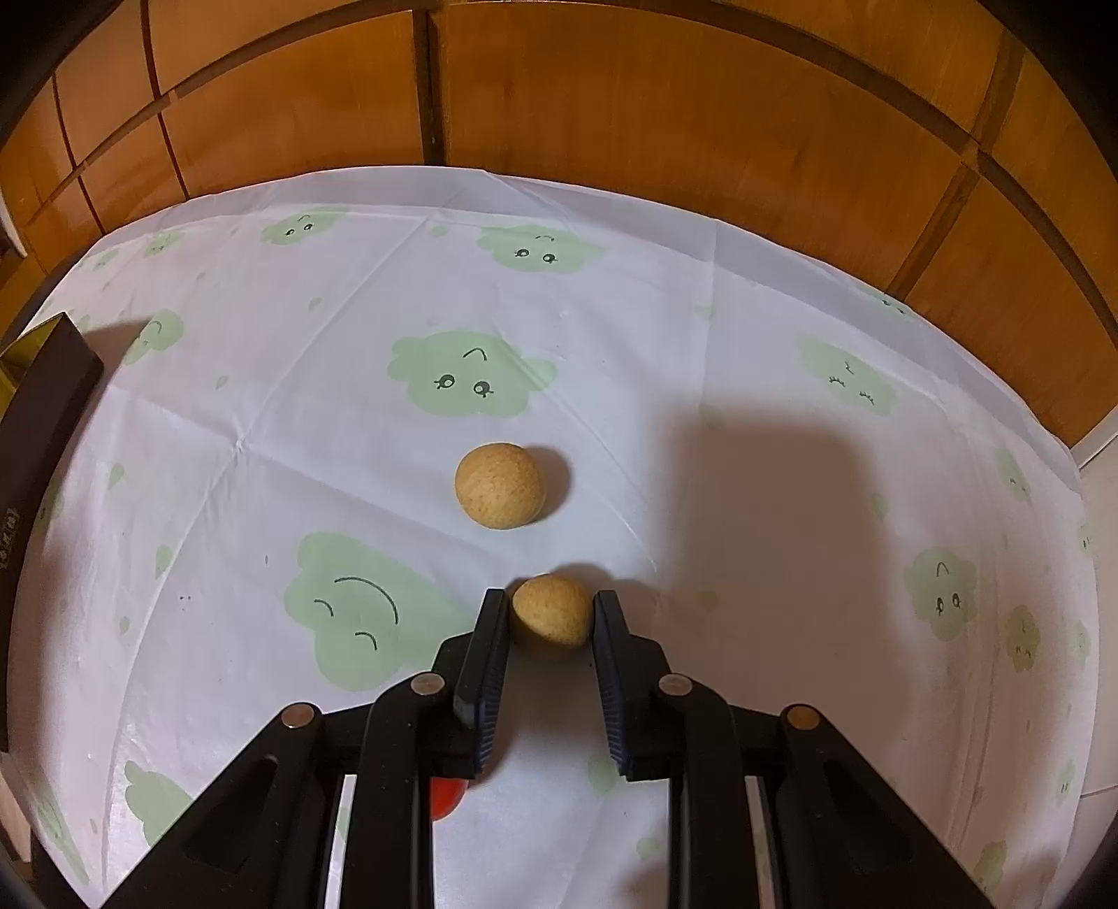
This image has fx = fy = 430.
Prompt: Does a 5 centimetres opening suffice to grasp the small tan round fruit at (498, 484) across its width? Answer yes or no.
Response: yes

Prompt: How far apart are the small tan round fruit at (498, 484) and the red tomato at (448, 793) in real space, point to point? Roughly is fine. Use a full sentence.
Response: distance from the small tan round fruit at (498, 484) to the red tomato at (448, 793) is roughly 8 centimetres

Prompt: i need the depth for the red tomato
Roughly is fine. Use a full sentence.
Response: Relative to the camera, the red tomato sits at a depth of 8 centimetres.

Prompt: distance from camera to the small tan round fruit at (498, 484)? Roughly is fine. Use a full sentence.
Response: From the lens, the small tan round fruit at (498, 484) is about 12 centimetres away.

